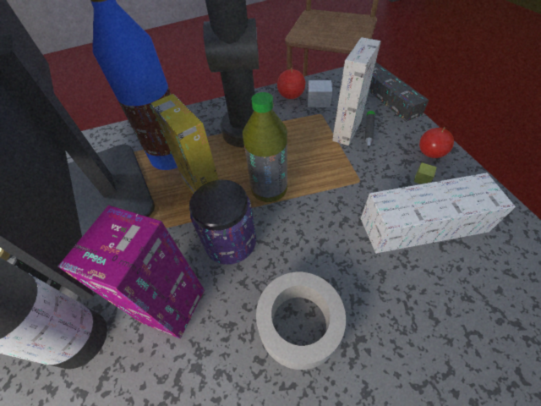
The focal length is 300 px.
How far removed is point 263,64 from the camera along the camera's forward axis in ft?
7.62

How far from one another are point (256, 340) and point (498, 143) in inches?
75.68

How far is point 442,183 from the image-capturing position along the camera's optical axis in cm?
47.0

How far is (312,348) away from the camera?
361mm

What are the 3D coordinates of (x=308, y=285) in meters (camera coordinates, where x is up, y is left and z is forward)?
(-0.113, -0.053, 0.407)

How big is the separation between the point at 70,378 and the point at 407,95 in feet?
2.58

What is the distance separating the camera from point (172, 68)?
7.705ft

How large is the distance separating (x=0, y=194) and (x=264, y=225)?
35.3 centimetres

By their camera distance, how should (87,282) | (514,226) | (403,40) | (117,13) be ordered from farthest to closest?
(403,40)
(514,226)
(117,13)
(87,282)

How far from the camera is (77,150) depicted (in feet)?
1.57

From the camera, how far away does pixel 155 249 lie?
1.001 feet

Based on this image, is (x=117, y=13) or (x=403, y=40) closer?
(x=117, y=13)

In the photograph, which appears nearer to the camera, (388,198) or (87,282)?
(87,282)

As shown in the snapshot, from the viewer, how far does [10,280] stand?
281 mm

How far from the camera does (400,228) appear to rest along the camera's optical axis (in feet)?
1.40

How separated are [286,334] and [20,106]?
459 millimetres

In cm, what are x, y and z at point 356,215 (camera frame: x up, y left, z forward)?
(-2.2, -15.2, 52.9)

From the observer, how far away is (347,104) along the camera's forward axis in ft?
1.84

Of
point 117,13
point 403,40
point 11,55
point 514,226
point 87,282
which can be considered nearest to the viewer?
point 87,282

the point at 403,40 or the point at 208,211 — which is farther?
the point at 403,40

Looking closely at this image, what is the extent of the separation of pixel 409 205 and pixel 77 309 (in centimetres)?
47.6

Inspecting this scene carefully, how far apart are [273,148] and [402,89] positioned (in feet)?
1.35

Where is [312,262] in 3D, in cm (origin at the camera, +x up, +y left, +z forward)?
(-9.6, -6.7, 47.9)
